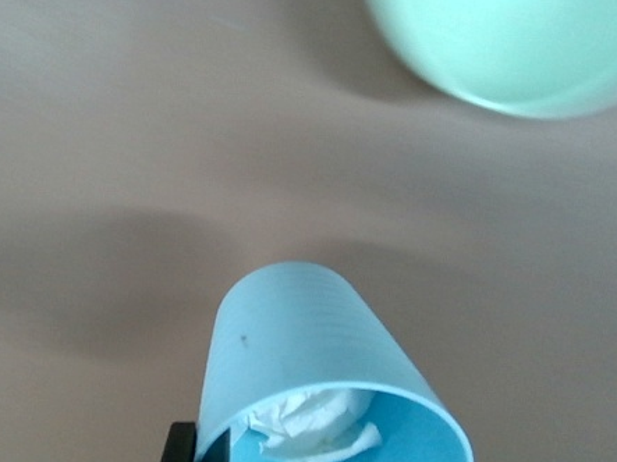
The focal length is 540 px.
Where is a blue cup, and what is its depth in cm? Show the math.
Pixel: (294, 333)
Endpoints: (208, 364), (463, 430)
Apparent size = √((463 − 208)² + (430 − 364)²) = 263 px
Real size ≈ 7.3 cm
Distance = focal length × real size ÷ apparent size = 540 × 7.3 ÷ 263 = 15.0 cm
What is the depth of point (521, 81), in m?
0.24
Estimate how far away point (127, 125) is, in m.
0.25
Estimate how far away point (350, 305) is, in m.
0.18
